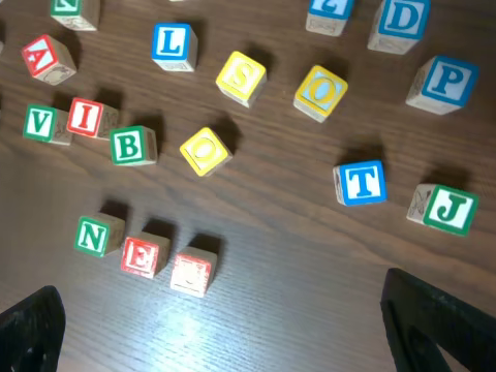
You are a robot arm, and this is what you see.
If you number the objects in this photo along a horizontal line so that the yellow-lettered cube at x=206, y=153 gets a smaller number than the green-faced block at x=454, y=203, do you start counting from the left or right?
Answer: Left
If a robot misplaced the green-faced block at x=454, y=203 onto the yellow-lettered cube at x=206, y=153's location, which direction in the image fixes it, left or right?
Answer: Right
